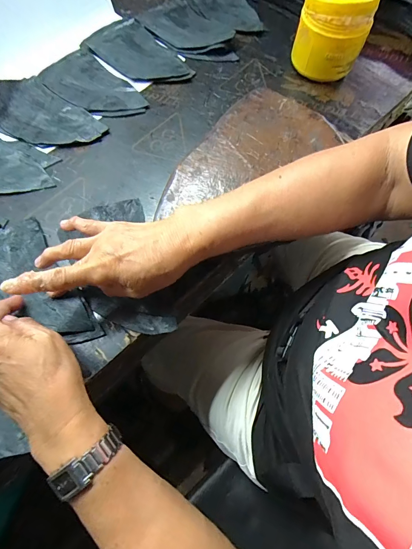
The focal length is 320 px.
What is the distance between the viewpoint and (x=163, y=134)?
439mm

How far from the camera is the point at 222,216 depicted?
0.955ft

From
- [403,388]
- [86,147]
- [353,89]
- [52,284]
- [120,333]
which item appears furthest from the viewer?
[353,89]

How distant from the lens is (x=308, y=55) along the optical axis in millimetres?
449

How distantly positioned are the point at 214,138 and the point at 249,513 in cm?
52.8

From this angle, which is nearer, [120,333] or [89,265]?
[89,265]

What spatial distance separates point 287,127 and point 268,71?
13.8cm

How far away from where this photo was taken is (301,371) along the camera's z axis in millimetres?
296

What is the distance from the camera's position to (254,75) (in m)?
0.489

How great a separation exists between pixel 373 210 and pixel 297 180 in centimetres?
8.2

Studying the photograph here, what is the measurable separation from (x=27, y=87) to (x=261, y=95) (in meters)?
0.336

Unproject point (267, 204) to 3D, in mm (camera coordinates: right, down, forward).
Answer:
(58, -65, 295)

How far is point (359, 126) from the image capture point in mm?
449

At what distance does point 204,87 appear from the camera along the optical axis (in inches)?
18.67

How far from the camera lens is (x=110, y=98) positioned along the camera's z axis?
46.0cm

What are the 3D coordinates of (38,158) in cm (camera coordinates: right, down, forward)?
(-22.0, -15.3, 41.5)

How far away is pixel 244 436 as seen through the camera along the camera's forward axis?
0.416 m

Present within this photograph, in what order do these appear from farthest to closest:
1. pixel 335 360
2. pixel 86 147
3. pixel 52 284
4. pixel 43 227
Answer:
pixel 86 147
pixel 43 227
pixel 52 284
pixel 335 360

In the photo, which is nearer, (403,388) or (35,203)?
(403,388)

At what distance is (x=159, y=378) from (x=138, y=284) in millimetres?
360

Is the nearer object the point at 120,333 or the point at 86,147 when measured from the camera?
the point at 120,333

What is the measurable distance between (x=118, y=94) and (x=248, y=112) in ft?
0.631

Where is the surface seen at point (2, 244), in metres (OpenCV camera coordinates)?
(-0.233, -0.035, 0.363)
